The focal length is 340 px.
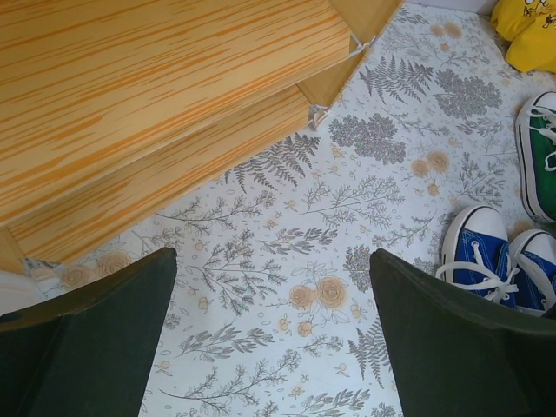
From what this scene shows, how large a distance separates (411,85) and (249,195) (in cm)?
35.8

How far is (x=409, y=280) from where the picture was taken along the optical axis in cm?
10.2

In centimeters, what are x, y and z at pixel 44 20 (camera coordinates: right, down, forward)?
(-19.9, -16.4, 28.3)

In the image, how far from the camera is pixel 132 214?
1.273ft

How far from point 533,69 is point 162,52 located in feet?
2.36

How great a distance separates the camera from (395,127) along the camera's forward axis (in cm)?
54.2

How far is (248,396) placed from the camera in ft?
1.23

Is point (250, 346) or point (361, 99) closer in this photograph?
point (250, 346)

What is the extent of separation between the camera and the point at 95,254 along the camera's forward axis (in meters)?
0.38

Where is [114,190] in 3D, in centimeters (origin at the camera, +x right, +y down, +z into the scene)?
(-19.1, -2.7, 38.8)

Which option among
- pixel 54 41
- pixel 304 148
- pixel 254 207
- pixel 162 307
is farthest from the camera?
pixel 304 148

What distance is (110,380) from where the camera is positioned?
0.314ft

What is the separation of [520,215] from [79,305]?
2.134 feet

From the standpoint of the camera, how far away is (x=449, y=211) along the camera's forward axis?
51.9 cm

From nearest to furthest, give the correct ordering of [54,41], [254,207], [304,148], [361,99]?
[54,41] < [254,207] < [304,148] < [361,99]

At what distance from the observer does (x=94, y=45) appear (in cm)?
28.6

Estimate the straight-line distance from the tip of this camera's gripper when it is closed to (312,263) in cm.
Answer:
29.8

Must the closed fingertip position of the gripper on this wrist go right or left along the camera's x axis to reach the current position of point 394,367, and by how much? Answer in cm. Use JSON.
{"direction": "right", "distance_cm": 4.4}

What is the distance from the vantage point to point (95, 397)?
0.291 feet

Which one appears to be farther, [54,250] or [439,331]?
[54,250]

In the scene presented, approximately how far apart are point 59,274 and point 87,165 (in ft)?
0.57

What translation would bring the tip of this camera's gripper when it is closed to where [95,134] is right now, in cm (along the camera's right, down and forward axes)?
(-14.2, -8.2, 11.6)

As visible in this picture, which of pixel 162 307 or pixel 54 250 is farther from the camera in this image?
pixel 54 250

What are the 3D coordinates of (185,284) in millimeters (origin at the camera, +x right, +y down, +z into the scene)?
(-110, 82, 394)

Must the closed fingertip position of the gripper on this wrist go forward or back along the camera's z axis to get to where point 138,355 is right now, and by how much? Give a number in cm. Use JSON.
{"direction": "back", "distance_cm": 3.6}

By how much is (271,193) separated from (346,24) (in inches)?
8.52
